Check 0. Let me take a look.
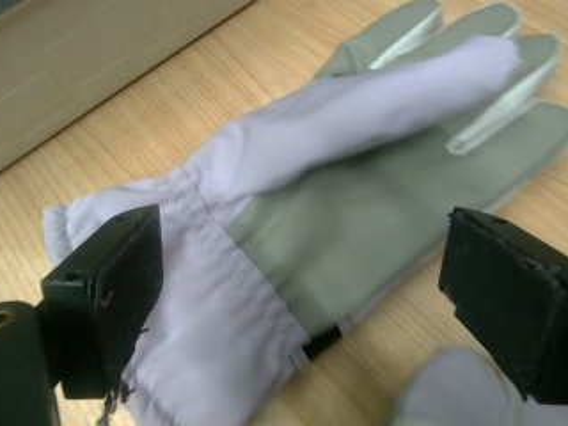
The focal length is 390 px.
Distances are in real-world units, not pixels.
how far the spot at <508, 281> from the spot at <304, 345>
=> ~7.9 cm
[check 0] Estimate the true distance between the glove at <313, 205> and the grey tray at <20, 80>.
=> ~14.9 cm
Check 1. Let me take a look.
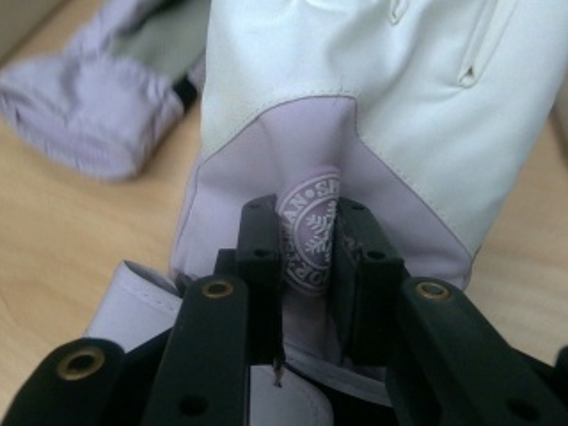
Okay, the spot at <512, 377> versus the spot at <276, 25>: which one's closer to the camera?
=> the spot at <512, 377>
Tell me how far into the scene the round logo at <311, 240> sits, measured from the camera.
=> ~9.3 cm
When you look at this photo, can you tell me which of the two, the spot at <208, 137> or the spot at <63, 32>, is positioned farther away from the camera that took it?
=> the spot at <63, 32>
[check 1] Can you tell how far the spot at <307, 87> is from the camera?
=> ~9.0 cm
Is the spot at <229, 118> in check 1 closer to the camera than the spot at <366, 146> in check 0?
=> yes
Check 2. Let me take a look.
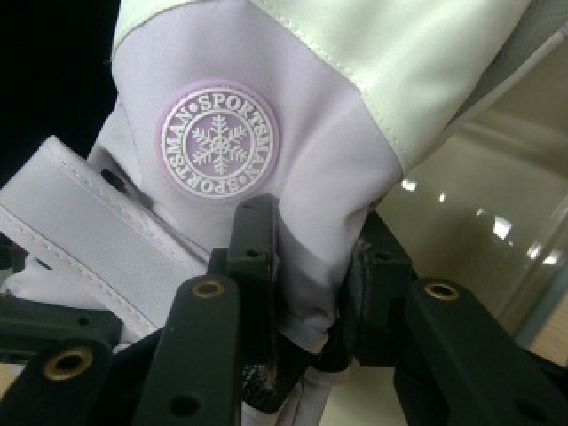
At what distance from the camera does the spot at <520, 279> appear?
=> ~20.6 cm
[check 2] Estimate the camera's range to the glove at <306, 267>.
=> ~8.8 cm
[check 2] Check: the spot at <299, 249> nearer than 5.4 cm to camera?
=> no
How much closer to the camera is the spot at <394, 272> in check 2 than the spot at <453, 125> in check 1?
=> 2.2 cm
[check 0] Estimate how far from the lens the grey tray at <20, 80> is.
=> ~17.4 cm
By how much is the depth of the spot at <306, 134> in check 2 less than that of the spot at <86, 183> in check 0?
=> 11.6 cm
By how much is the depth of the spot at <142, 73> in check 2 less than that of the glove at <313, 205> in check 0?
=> 7.3 cm
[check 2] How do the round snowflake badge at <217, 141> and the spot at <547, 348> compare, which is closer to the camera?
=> the round snowflake badge at <217, 141>
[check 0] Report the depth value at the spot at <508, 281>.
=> ~7.7 cm
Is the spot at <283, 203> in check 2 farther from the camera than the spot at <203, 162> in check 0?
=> no
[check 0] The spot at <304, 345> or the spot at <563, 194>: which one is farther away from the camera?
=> the spot at <563, 194>
